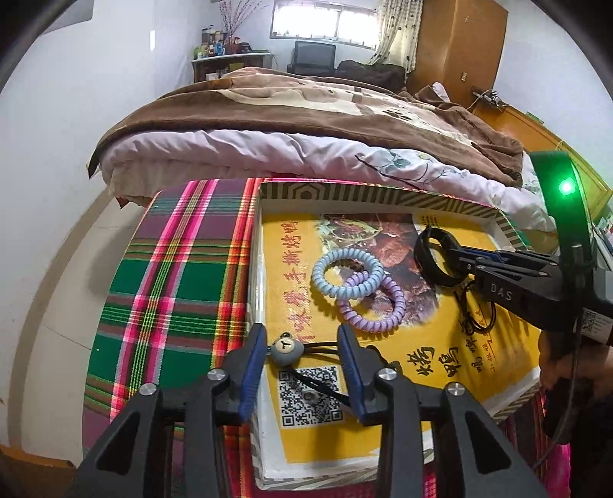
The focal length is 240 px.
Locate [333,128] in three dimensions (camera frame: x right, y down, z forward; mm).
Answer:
(74, -351, 518)

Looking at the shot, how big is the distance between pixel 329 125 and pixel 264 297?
21.58 inches

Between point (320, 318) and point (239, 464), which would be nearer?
point (239, 464)

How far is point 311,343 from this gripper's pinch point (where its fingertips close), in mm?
26

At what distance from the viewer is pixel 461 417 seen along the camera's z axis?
5.1 centimetres

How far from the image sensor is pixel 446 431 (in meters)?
0.052

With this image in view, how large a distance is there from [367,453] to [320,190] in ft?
0.726

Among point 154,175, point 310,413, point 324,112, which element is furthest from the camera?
point 324,112

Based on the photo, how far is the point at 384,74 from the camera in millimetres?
1604

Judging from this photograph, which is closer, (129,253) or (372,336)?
(372,336)

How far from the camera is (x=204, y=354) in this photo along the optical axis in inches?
5.56

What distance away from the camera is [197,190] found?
9.91 inches

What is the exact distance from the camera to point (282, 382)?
134 millimetres

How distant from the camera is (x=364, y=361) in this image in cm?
8.6

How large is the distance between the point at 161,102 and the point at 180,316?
27.49 inches

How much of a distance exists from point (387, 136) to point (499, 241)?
46.7 cm

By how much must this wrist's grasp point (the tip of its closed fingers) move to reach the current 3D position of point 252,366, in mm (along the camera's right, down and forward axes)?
(-21, 5, -43)

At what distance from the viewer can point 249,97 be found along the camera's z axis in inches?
24.29

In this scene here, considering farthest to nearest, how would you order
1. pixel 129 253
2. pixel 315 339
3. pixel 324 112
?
pixel 324 112
pixel 129 253
pixel 315 339

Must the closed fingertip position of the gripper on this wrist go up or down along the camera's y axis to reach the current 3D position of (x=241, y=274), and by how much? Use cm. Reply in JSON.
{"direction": "up", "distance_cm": 3.0}

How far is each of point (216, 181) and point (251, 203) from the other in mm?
69

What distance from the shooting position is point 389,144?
0.532m

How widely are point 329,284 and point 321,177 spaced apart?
1.300ft

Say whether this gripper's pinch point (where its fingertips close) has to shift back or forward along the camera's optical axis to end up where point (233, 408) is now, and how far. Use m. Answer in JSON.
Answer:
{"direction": "back", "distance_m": 0.063}

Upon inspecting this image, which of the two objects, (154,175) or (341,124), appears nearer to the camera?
(154,175)

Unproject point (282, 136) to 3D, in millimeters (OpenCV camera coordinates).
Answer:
(-50, -305, 482)

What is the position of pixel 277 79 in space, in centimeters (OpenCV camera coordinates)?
(-12.2, -89.2, 84.3)
